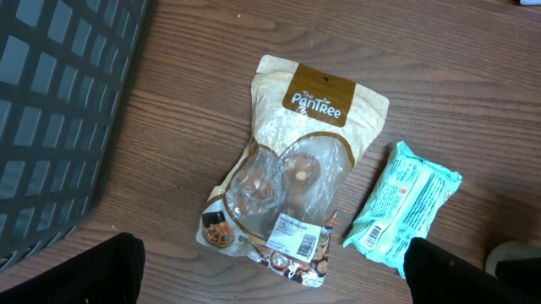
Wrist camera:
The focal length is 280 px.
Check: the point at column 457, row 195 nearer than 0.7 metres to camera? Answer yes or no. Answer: Yes.
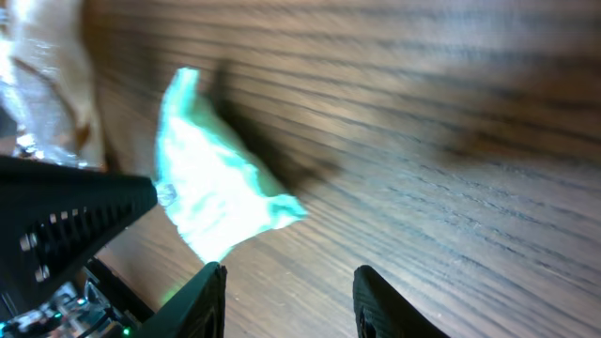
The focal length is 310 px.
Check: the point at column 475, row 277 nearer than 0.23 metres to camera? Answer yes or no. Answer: Yes.
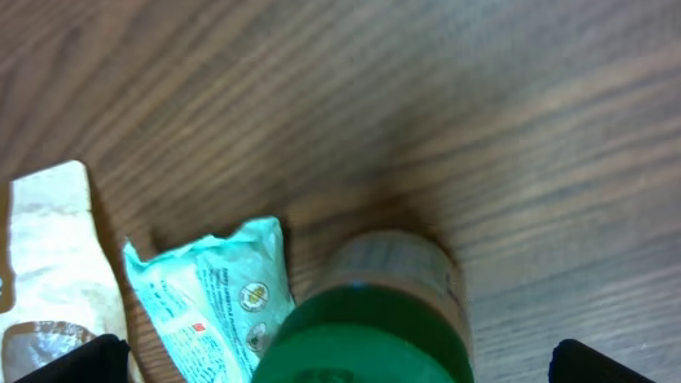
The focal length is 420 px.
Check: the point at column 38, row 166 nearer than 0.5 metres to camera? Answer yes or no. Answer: Yes.
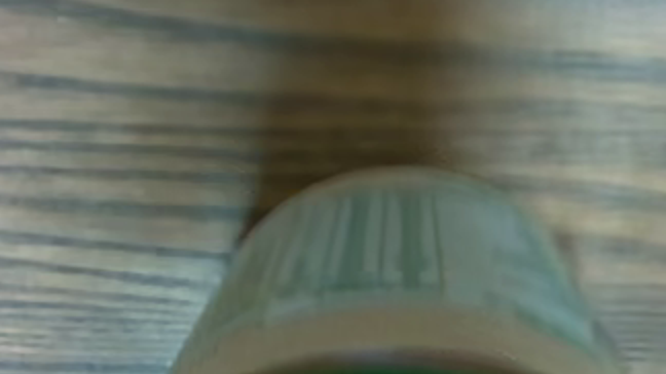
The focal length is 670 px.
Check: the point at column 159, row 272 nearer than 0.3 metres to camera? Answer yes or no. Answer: Yes.
